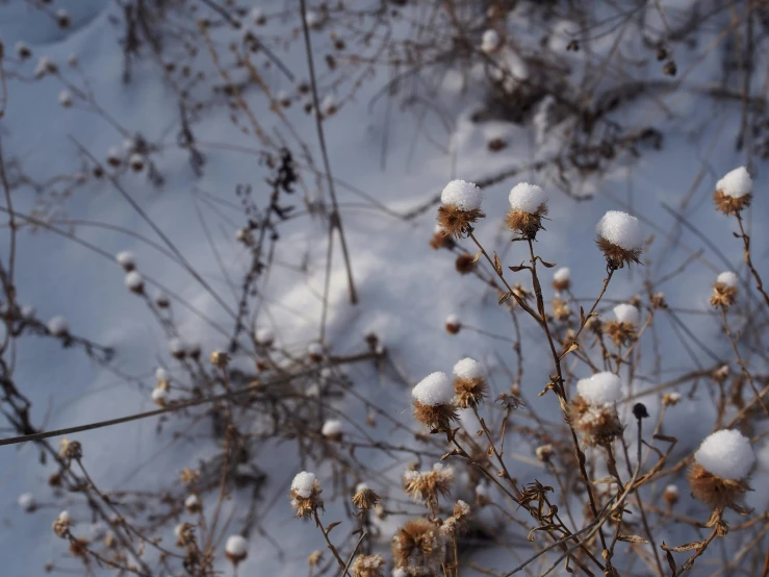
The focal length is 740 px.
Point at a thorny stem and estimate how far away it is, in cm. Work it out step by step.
Position in the image: (560, 380)
Endpoints: (529, 240), (607, 561)
Apparent size = √((607 − 529)² + (561 − 240)²) = 330 px
Actual size ≈ 12.2 cm
Distance from the camera = focal length × actual size / apparent size = 740 × 12.2 / 330 = 27.4 cm
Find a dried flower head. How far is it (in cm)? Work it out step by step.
Position in the image: (721, 469)
Endpoints: (710, 506), (734, 430)
Apparent size = √((734 − 710)² + (506 − 430)²) = 80 px
Actual size ≈ 2.5 cm
Distance from the camera = focal length × actual size / apparent size = 740 × 2.5 / 80 = 23.1 cm
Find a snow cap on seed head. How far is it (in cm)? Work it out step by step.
Position in the image: (726, 454)
Endpoints: (697, 449), (754, 460)
Apparent size = √((754 − 697)² + (460 − 449)²) = 58 px
Actual size ≈ 1.8 cm
Distance from the camera = focal length × actual size / apparent size = 740 × 1.8 / 58 = 23.0 cm
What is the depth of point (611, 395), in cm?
23.7
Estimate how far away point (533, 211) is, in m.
0.270
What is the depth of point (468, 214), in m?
0.285
